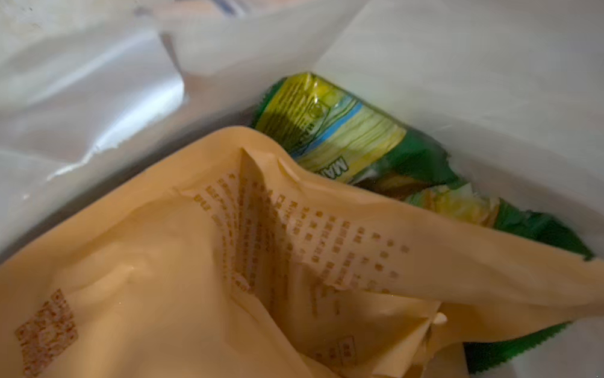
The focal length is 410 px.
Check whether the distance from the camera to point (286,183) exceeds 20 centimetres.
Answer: no
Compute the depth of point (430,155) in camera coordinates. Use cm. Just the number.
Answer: 17.0
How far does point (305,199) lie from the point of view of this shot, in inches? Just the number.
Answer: 5.4
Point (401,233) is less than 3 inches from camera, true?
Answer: no
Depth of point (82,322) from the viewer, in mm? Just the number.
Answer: 106
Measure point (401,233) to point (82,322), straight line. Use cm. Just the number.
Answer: 10.0
